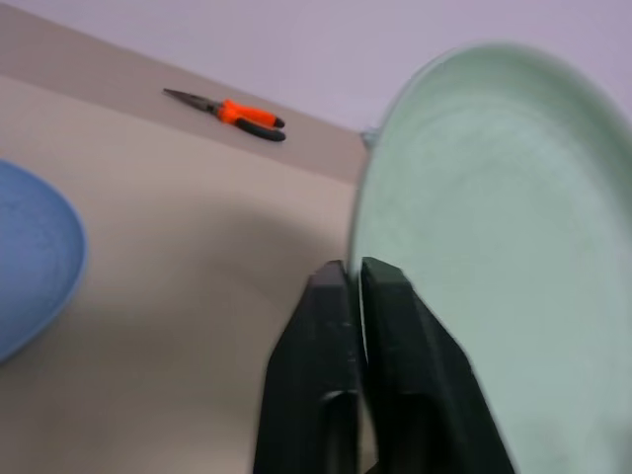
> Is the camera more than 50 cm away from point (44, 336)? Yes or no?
no
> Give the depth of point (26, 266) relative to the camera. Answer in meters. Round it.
Maybe 0.23 m.
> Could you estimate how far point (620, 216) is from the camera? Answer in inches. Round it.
I'd estimate 7 in.
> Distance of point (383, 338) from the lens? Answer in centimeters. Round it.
Roughly 7 cm from the viewpoint.
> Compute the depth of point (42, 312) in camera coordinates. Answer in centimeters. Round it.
It's about 20 cm away.
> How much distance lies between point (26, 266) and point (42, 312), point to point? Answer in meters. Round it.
Looks like 0.04 m.
